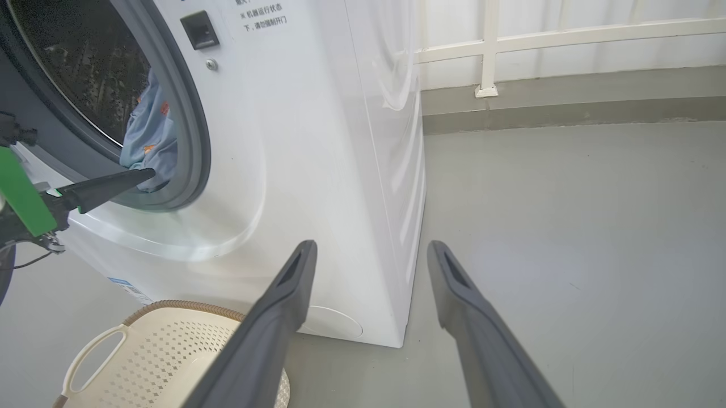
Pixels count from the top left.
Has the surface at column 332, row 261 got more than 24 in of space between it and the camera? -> No
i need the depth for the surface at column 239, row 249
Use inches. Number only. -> 12.3
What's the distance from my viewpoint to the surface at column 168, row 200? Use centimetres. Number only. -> 31.0
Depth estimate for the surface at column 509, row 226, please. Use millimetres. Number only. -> 534
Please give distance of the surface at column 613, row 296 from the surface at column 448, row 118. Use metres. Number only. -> 0.569
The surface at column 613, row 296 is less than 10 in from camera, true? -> No
